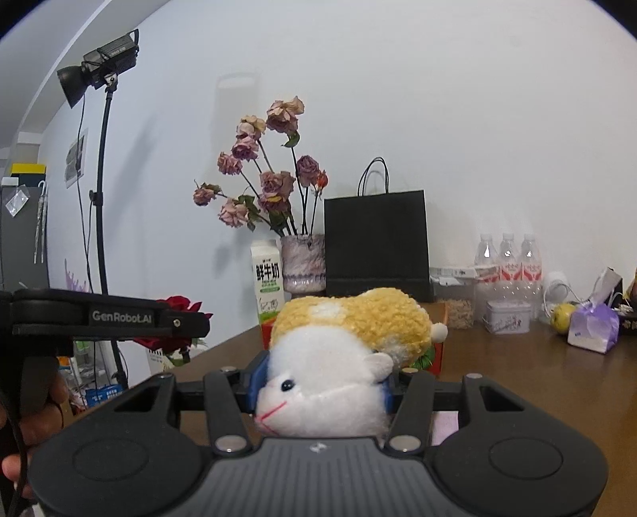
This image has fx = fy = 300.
Question: How far away does point (251, 66) sit from the point where this was shot?
A. 151 cm B. 273 cm C. 46 cm D. 84 cm
Answer: D.

Question: What's the range from the camera to point (315, 241)?
A. 46 cm B. 29 cm C. 18 cm D. 74 cm
Answer: D.

Question: Point (483, 122) is how far from the camera?
A. 34 cm B. 115 cm C. 62 cm D. 18 cm
Answer: C.

Question: Seen from the camera, which is farther off, point (223, 63) or point (248, 338)?
A. point (248, 338) B. point (223, 63)
Answer: B.

